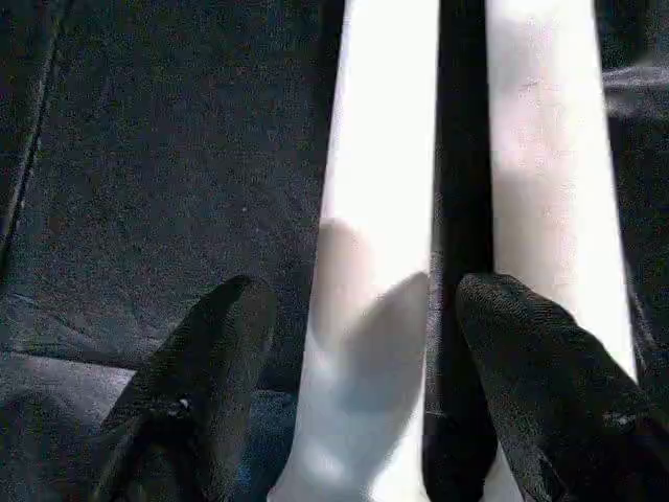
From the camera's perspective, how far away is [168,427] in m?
0.060

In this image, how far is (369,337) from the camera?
0.113m

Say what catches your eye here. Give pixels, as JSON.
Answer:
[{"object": "inner loose leg", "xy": [376, 199]}]

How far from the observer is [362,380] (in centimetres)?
11.2
